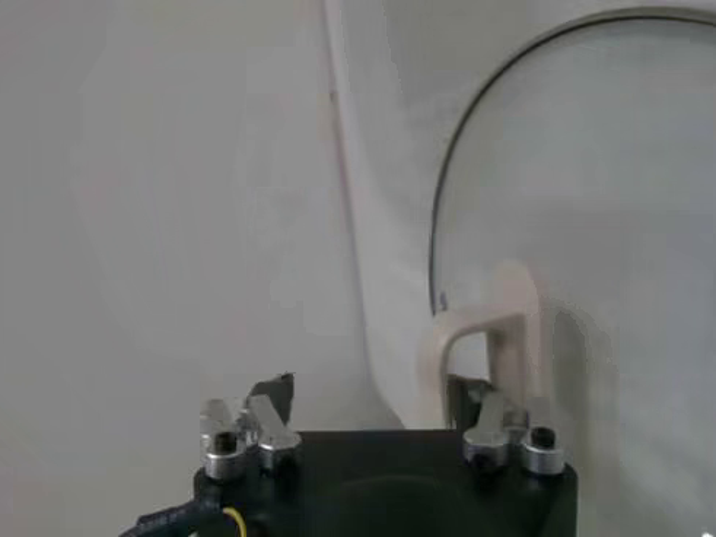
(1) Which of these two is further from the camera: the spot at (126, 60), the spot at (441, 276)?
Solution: the spot at (126, 60)
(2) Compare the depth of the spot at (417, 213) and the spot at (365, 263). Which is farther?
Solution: the spot at (365, 263)
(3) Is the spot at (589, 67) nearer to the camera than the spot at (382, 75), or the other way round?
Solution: the spot at (589, 67)
